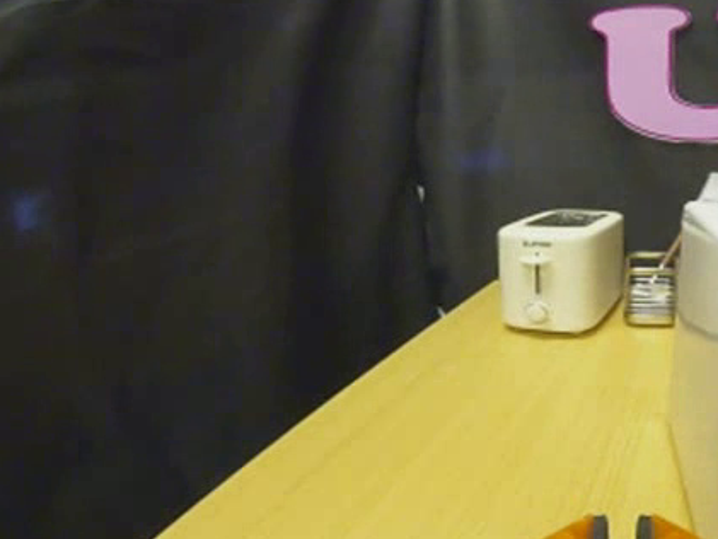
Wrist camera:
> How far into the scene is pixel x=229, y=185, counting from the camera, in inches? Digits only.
30.1
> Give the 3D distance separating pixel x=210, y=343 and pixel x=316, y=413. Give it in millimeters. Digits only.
276
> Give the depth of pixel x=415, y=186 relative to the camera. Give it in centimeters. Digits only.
99.1
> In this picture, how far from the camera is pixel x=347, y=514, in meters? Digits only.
0.392
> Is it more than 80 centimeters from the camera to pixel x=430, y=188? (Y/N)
Y.
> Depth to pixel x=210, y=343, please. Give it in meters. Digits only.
0.776
